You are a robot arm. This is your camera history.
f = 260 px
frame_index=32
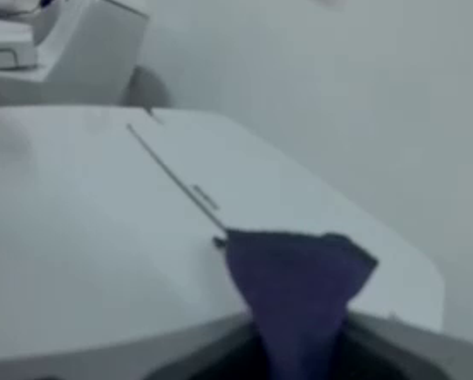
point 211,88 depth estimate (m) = 0.676
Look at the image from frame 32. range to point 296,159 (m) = 0.491
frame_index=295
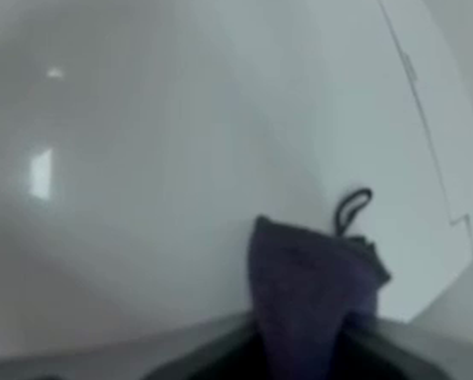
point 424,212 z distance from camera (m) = 0.170
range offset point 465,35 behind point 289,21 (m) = 0.182
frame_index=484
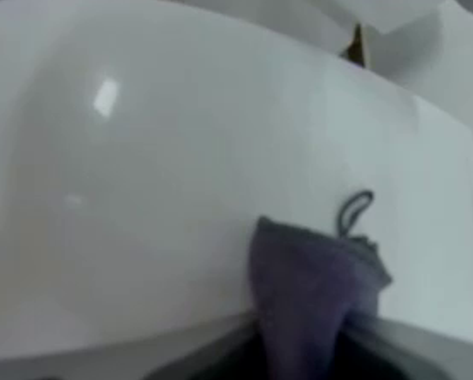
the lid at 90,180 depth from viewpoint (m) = 0.099
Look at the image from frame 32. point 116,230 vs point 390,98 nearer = point 116,230
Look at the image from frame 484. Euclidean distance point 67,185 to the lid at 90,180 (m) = 0.009
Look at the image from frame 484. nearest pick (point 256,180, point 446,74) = point 256,180
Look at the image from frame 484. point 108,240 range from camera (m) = 0.098
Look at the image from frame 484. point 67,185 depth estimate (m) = 0.096
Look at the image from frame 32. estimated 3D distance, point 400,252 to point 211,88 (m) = 0.608
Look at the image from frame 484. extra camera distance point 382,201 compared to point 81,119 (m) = 0.045
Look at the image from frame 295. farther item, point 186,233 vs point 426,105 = point 426,105
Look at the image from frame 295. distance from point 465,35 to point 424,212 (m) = 0.472
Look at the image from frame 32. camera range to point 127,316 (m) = 0.113
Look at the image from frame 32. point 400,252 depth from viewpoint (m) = 0.237
